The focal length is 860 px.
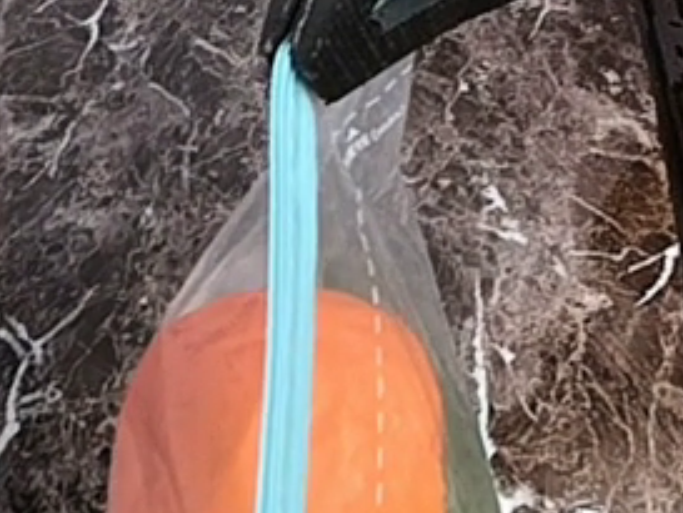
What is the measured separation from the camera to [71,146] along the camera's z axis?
489mm

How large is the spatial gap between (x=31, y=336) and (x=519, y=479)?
0.243m

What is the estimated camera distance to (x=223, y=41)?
558 millimetres

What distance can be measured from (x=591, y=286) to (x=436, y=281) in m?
0.084

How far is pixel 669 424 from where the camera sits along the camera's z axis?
394mm

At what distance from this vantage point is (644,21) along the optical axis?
613mm

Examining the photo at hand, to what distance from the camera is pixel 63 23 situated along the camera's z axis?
0.568 m

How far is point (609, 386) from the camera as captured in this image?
405mm

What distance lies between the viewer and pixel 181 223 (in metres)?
0.453

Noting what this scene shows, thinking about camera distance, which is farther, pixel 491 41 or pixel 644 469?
pixel 491 41

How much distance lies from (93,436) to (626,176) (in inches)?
13.29

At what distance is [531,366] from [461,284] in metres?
0.057

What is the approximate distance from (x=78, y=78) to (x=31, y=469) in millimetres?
274

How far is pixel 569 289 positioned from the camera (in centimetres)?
44.2

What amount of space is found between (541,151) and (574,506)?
0.224m

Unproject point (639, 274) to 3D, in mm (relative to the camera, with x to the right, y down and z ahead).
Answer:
(162, 6, 452)

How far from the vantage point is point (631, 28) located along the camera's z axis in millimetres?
601

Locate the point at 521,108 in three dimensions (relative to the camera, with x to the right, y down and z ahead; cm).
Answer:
(11.3, -9.4, 53.0)

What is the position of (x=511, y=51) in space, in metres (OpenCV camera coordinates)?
(0.116, -0.140, 0.569)
